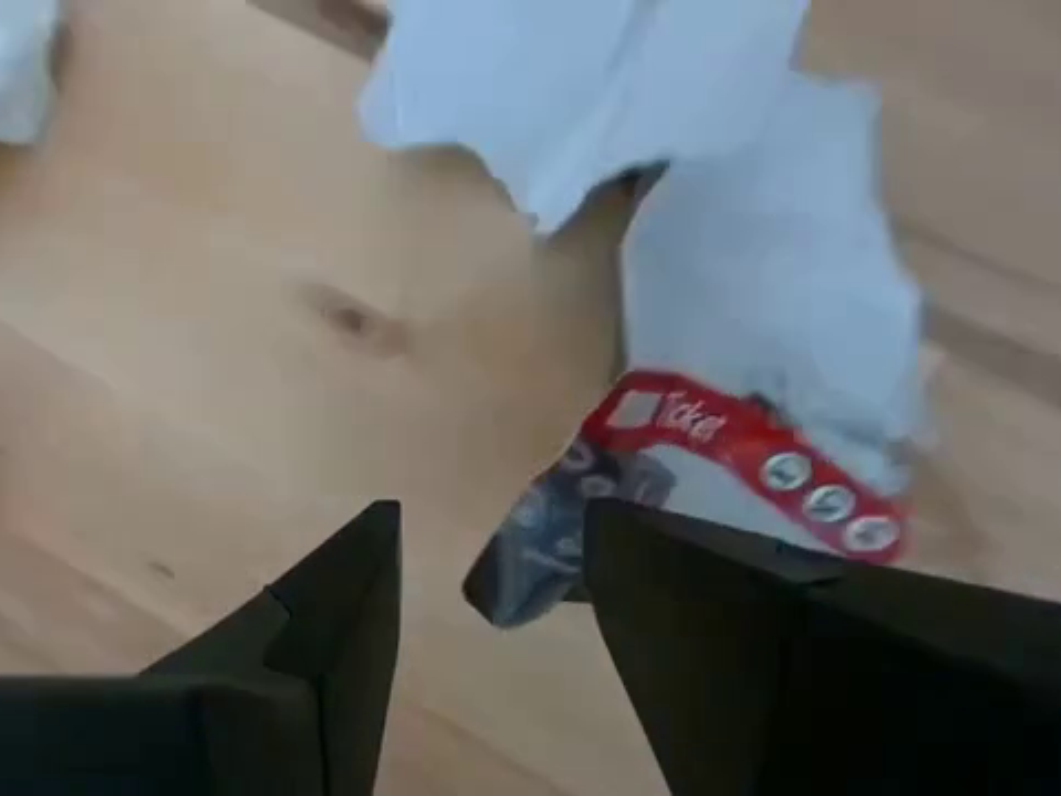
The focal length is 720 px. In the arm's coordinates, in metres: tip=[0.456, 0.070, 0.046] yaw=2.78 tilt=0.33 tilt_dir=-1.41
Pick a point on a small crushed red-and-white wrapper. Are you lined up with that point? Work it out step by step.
Small crushed red-and-white wrapper: pixel (686, 478)
Going straight down, the gripper lands at: (499, 509)
Gap right in the picture ≈ 0.034 m
Gap up in the picture ≈ 0.002 m
Picture right, in the arm's axes = (cos(yaw), sin(yaw)) = (cos(2.78), sin(2.78)) = (-0.935, 0.354)
Picture up, in the arm's axes = (-sin(yaw), cos(yaw)) = (-0.354, -0.935)
Move = gap right * picture right + gap up * picture up = 0.034 * (-0.935, 0.354) + 0.002 * (-0.354, -0.935) = (-0.032, 0.010) m
New position = tip + move = (0.456, 0.070) + (-0.032, 0.010) = (0.424, 0.080) m
Distance to move = sqrt((-0.032)^2 + 0.010^2) = 0.034 m
Lined up (within 0.02 m)? 0.034 >= 0.02, so no
